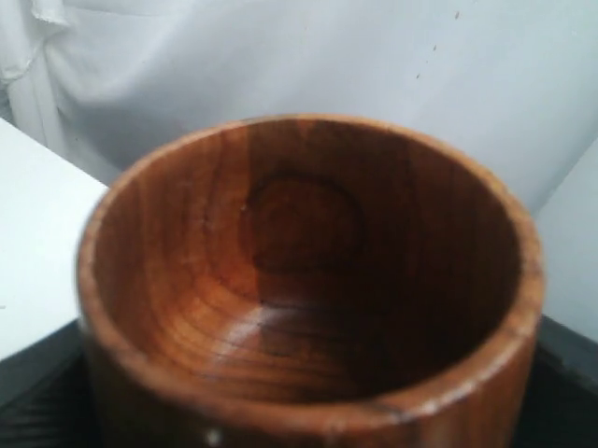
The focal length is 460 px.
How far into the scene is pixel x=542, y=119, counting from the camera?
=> It's 41.4 cm away.
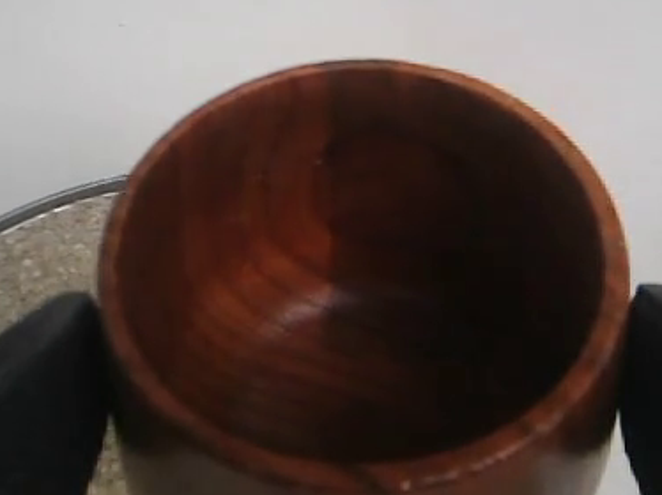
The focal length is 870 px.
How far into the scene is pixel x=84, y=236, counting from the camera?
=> It's 31.1 cm away.
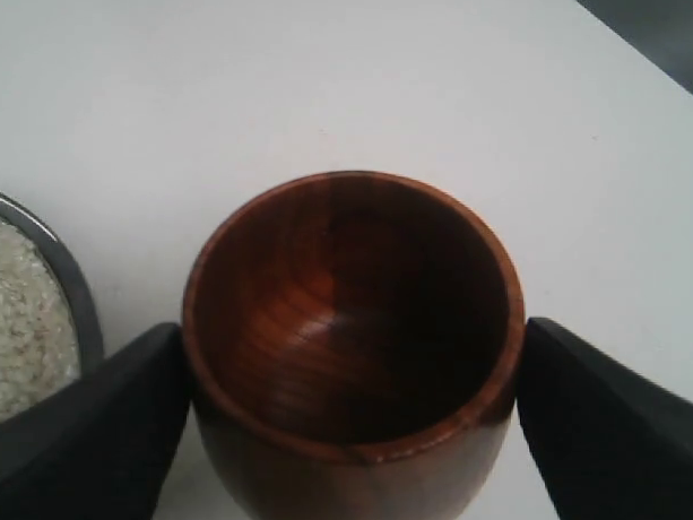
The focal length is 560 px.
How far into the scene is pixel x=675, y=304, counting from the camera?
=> It's 23.6 cm away.
